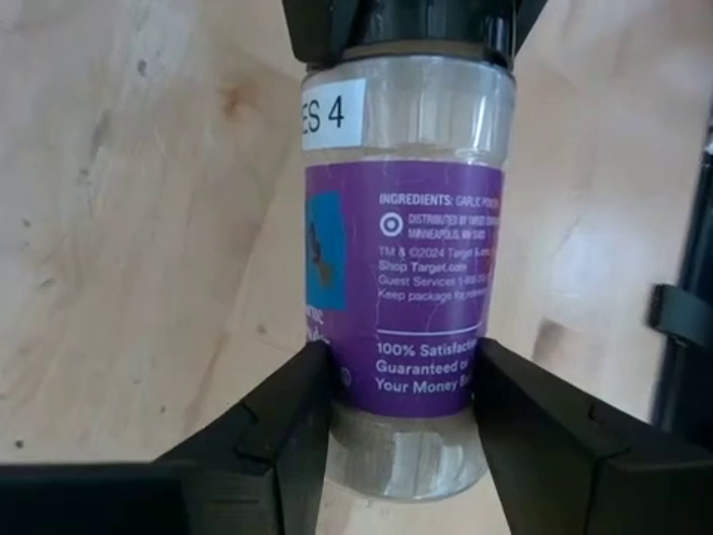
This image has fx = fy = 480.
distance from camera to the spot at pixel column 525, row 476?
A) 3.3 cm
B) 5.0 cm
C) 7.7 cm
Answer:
C
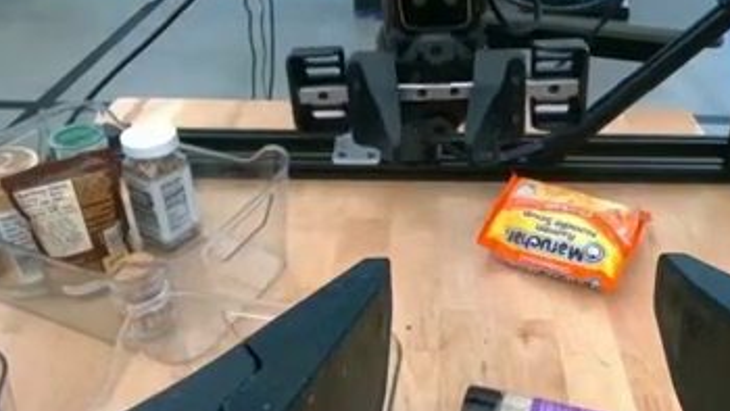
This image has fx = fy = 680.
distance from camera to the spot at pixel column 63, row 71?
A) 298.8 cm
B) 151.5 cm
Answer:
A
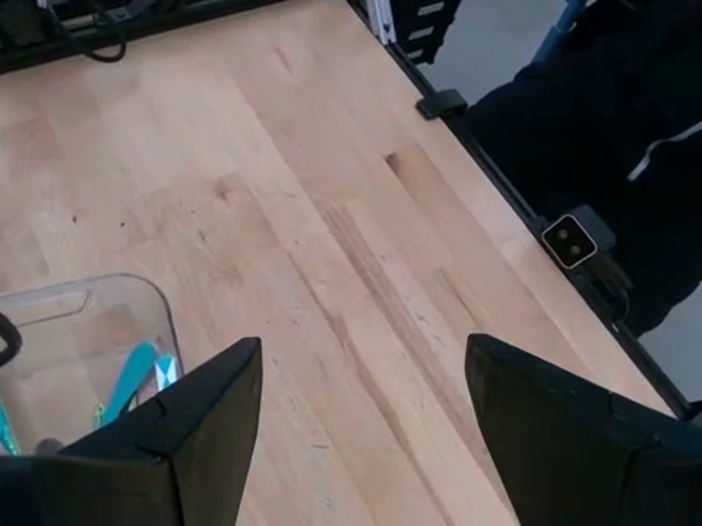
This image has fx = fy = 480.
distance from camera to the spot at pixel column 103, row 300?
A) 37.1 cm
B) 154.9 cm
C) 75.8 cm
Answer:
A
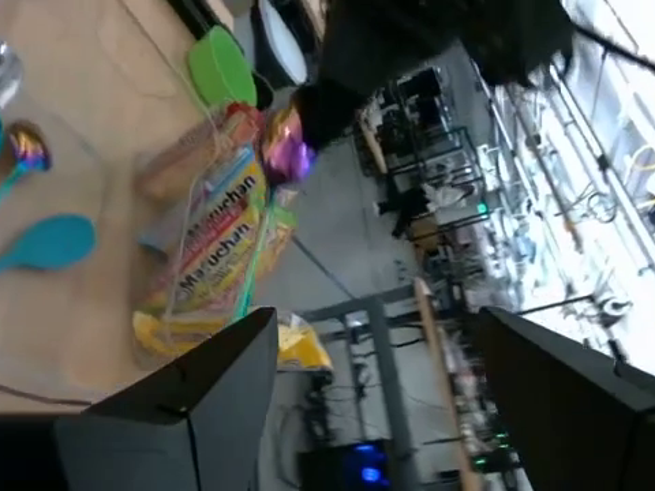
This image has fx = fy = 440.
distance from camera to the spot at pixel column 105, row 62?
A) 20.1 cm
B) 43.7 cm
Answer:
B
